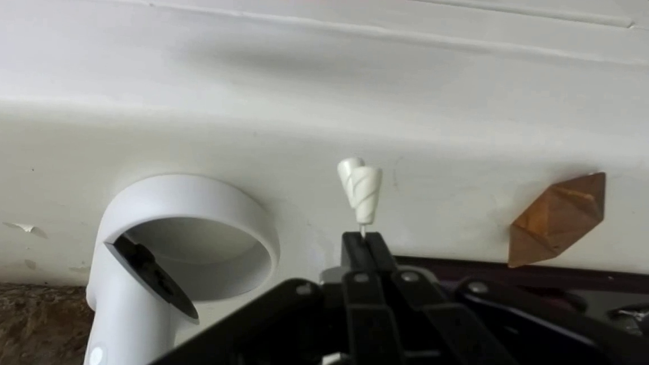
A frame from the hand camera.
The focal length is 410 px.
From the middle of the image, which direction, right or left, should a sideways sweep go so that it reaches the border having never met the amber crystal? left
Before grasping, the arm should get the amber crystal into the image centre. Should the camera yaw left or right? right
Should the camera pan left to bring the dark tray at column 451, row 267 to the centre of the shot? no
